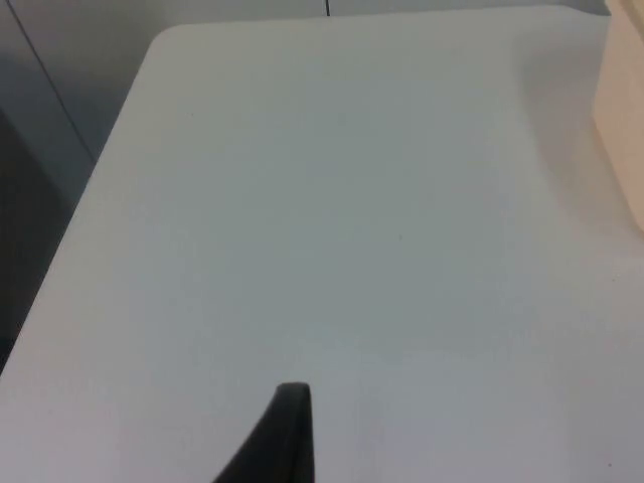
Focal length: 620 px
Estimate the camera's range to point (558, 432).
0.395 metres.
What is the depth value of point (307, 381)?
0.433 metres.
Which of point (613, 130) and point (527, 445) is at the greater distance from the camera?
Point (613, 130).
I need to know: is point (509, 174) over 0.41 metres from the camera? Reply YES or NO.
YES.
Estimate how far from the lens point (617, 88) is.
0.511 metres.
